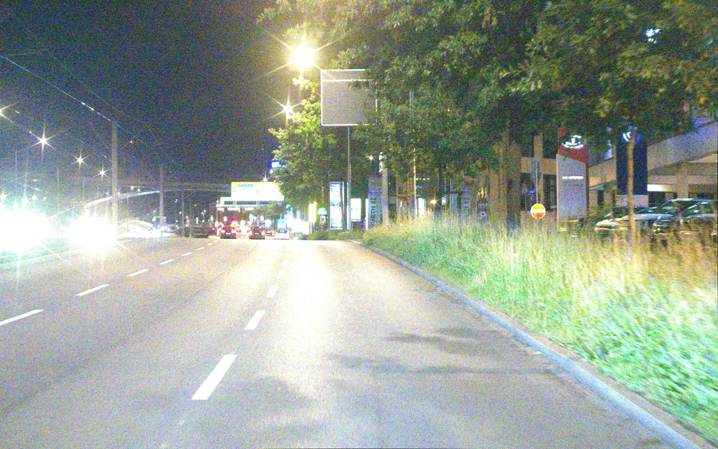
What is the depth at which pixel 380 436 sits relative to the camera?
8594mm

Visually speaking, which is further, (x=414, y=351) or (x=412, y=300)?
(x=412, y=300)

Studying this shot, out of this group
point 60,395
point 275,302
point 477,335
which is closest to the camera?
point 60,395

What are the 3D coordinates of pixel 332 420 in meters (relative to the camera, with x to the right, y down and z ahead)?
(-0.17, 1.43, 9.22)

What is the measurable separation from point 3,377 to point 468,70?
15413 mm

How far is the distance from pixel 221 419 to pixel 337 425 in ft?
2.86

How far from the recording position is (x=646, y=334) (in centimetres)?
1091

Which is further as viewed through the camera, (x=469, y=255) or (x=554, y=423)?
(x=469, y=255)

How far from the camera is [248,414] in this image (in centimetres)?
949

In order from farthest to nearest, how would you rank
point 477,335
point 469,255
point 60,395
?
1. point 469,255
2. point 477,335
3. point 60,395

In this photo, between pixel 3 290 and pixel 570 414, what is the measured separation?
14794mm

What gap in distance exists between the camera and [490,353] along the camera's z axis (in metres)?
13.6

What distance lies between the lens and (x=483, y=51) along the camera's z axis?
75.1ft

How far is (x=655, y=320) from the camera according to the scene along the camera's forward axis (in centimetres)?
1152

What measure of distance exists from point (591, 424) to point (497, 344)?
5.45m

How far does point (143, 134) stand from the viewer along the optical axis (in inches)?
3130

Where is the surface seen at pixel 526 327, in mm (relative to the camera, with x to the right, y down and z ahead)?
(2070, 1303, 15637)

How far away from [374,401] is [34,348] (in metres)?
4.92

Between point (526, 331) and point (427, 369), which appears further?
point (526, 331)

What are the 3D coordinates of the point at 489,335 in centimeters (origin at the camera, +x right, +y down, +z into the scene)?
(162, 140, 1559)

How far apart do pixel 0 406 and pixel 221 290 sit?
1337 centimetres

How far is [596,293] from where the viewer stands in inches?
586

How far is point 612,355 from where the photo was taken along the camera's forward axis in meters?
12.0
